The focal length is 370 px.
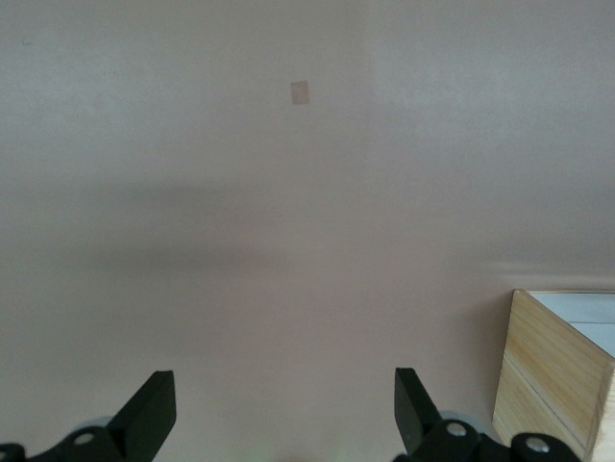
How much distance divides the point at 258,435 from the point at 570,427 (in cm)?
48.3

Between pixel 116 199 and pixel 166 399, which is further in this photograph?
pixel 116 199

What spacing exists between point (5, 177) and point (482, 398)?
2.765 feet

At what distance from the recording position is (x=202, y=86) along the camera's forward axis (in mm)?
514

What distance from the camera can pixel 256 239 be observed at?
1.870 ft

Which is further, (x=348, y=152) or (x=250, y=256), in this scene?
(x=250, y=256)

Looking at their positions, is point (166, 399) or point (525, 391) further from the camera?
point (525, 391)

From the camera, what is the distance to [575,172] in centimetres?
53.1

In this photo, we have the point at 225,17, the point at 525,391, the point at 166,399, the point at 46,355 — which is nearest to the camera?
the point at 166,399

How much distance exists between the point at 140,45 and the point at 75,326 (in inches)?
17.97

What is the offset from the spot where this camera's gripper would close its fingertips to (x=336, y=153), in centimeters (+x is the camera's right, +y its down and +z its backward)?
(4.8, -17.9, -36.9)

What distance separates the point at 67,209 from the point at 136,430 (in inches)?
21.89

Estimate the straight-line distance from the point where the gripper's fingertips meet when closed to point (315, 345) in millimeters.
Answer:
468

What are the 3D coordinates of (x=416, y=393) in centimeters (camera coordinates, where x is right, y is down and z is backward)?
(3.6, 5.4, -12.6)

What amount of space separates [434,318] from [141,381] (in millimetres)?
510

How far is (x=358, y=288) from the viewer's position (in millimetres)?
587

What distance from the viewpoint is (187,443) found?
677 millimetres

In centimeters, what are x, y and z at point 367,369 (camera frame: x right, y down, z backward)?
(9.6, 22.5, -62.6)

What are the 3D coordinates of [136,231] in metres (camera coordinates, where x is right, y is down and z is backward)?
(-0.267, -0.006, -0.571)

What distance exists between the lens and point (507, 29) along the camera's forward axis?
485 mm

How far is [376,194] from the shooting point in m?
0.548

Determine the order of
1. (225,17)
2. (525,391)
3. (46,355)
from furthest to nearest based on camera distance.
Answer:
(46,355) > (525,391) > (225,17)

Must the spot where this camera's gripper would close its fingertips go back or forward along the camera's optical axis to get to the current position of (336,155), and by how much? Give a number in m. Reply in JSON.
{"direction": "forward", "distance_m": 0.370}

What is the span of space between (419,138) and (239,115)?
0.837 ft

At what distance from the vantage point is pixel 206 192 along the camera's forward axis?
0.553 meters

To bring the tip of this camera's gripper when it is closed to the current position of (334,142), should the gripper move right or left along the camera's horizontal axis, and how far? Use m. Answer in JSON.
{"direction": "right", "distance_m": 0.045}

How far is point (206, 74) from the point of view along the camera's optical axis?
20.05 inches
